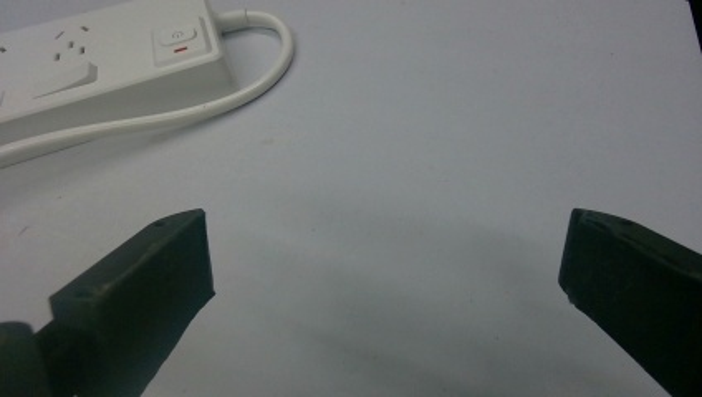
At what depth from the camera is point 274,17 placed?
22.7 cm

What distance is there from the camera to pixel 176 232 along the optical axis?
0.076 meters

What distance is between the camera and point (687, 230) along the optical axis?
0.136 metres

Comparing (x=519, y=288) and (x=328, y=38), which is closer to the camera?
(x=519, y=288)

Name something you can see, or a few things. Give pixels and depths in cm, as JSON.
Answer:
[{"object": "power strip", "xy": [100, 63], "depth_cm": 18.5}]

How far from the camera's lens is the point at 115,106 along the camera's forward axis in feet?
0.586

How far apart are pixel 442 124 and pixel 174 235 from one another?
138 millimetres

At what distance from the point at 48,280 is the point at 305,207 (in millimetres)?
107

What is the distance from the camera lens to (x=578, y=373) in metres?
0.112

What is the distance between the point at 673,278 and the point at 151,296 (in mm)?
96

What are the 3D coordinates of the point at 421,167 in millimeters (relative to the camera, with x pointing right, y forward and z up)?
(32, 162, 14)

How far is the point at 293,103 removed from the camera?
193 millimetres

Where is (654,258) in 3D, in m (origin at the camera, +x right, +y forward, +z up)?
(0.057, 0.067, -0.011)

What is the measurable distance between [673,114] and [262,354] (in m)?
0.210

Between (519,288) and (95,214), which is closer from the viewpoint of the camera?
(519,288)

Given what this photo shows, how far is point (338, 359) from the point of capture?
0.119 m

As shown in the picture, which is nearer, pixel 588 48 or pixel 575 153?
pixel 575 153

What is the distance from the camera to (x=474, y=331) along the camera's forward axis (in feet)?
0.399
